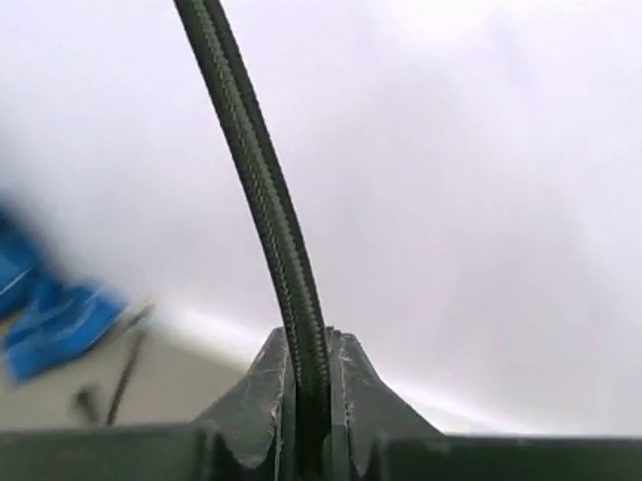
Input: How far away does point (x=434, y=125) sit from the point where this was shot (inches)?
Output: Around 18.3 inches
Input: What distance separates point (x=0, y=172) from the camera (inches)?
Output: Around 28.3 inches
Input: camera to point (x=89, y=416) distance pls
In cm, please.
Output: Around 62.0 centimeters
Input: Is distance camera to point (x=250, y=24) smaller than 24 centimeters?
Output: No
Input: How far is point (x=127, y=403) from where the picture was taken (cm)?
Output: Around 63.8 centimeters
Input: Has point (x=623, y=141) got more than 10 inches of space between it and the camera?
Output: Yes
